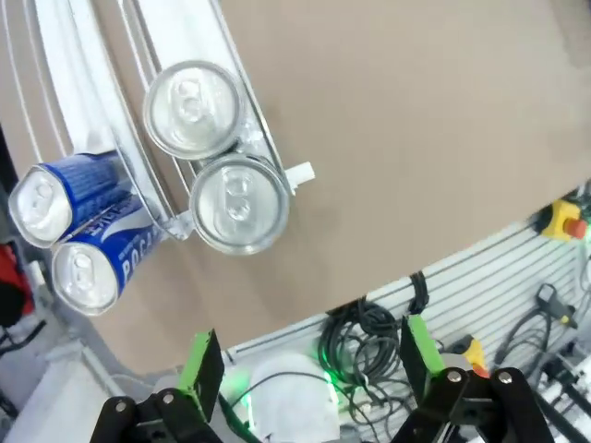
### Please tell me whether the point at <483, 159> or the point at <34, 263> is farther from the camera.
That's the point at <34, 263>.

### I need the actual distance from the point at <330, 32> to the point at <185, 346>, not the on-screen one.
approx 14.9 inches

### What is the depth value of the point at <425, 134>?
Estimated at 13.1 inches.

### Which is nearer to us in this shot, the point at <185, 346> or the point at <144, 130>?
The point at <144, 130> is closer to the camera.

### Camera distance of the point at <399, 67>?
Maybe 12.1 inches.

